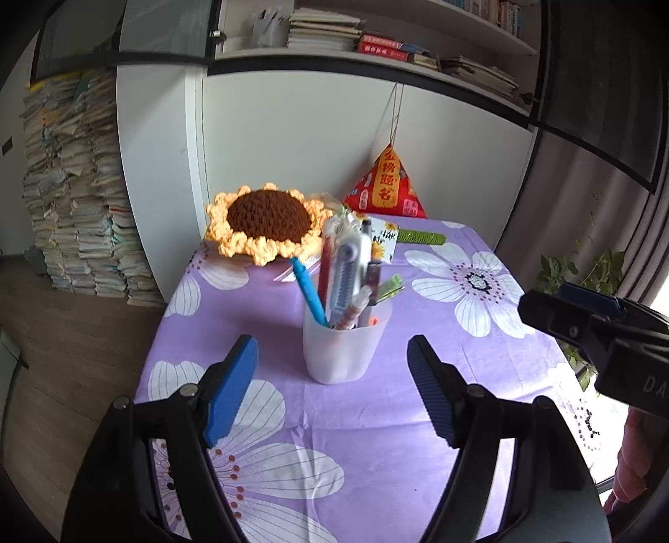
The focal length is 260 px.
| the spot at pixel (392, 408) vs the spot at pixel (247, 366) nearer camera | spot at pixel (247, 366) |
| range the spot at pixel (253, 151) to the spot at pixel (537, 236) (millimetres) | 990 |
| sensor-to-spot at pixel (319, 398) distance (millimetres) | 228 |
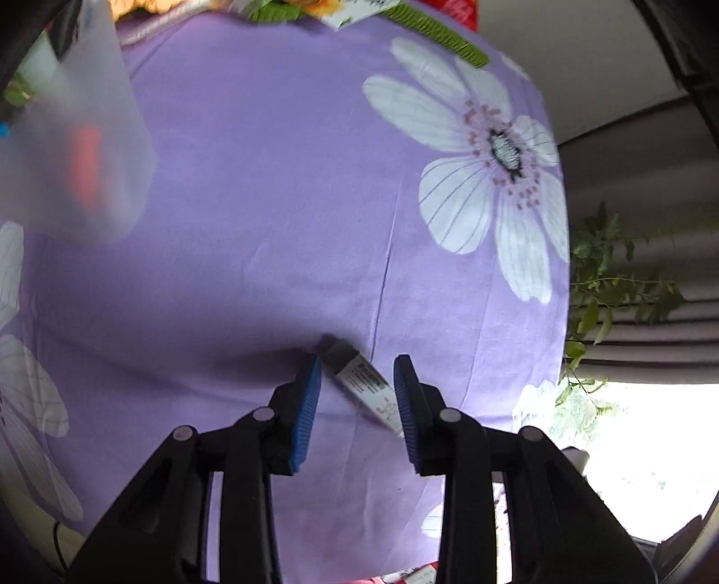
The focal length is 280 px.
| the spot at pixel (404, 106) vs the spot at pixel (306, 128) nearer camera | spot at pixel (306, 128) |
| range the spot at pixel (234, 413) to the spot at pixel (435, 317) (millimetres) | 119 |
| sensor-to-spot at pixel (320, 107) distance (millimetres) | 135 |
